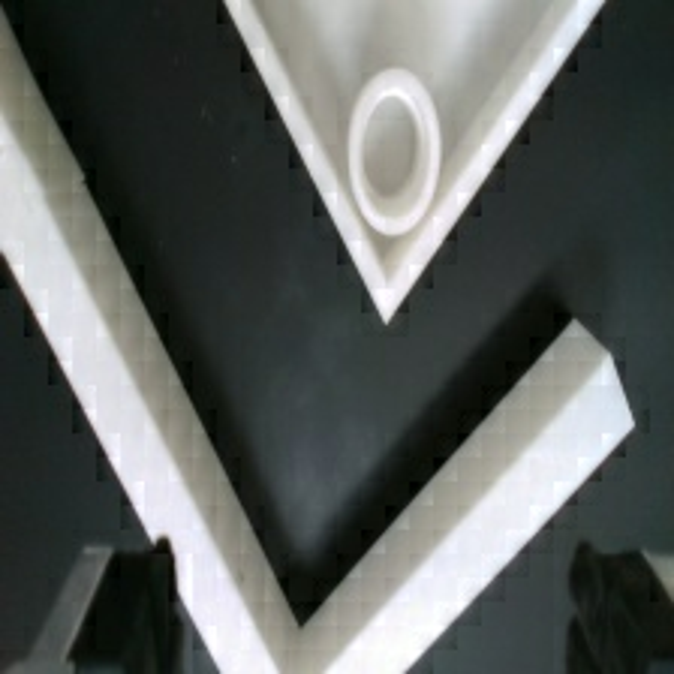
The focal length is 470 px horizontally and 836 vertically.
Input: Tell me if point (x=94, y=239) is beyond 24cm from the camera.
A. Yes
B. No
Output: B.
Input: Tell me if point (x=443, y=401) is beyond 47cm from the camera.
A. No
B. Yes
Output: A.
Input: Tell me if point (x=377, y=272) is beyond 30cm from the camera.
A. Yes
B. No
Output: B.
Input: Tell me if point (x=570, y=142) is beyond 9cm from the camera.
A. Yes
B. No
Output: A.
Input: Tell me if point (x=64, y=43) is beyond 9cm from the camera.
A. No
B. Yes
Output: B.
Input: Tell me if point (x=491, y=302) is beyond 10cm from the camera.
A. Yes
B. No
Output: A.
